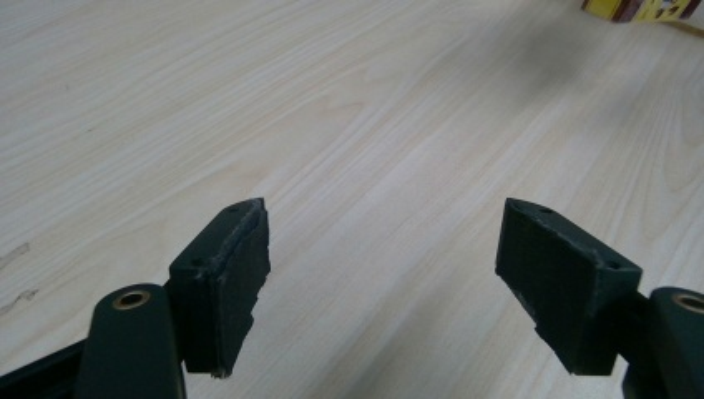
- Is the gap between the camera and the spot at pixel (123,73) smaller than 50 cm?
[A] Yes
[B] No
- [A] Yes
- dist the spot at pixel (231,348) to the spot at pixel (123,73)?
[A] 14.7 cm
[B] 41.4 cm
[C] 24.7 cm
- [C] 24.7 cm
- camera to the spot at pixel (231,348) longer than camera to the spot at pixel (376,62)?
[A] No
[B] Yes
- [A] No
